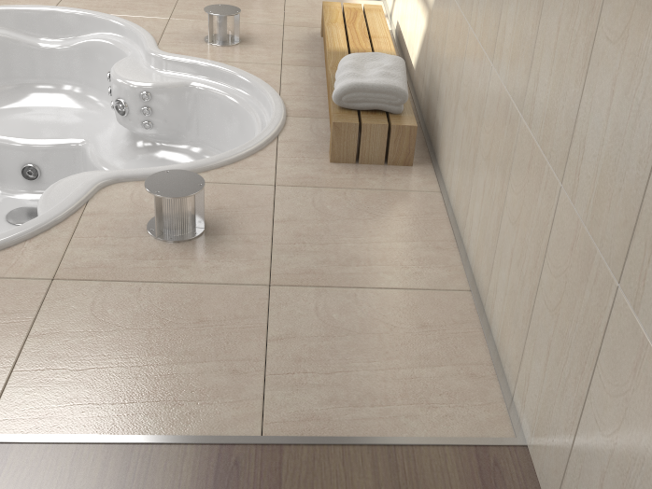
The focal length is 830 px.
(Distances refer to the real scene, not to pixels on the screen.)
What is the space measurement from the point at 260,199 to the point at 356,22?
1297 millimetres

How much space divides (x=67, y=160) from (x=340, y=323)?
79.4 inches

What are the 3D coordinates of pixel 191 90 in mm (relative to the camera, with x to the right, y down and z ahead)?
(-515, -592, 3182)

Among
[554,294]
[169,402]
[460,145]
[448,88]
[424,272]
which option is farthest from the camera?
[448,88]

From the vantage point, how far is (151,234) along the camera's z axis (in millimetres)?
2146

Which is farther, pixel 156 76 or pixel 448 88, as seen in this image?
pixel 156 76

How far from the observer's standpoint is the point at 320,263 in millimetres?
2087

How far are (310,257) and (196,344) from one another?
0.43 metres

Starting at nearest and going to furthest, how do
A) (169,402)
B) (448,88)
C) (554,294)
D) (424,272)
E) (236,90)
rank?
(554,294) < (169,402) < (424,272) < (448,88) < (236,90)

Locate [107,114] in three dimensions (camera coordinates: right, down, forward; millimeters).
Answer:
(-943, -566, 3632)

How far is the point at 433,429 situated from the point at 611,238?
1.94 ft

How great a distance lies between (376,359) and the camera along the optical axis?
1787mm

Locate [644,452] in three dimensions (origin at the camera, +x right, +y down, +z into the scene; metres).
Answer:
(0.42, 0.27, 1.09)

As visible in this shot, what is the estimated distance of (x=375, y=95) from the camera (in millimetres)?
2526

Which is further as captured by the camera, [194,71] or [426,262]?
[194,71]

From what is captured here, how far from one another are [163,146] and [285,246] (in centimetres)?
136

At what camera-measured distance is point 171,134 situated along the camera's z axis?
327 cm

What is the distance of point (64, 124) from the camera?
358 cm

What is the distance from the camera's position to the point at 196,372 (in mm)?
1724

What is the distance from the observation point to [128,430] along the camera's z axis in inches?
62.2

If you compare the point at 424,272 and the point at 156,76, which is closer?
the point at 424,272

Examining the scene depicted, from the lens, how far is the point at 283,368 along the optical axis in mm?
1749

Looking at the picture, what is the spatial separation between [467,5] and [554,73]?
0.83 meters
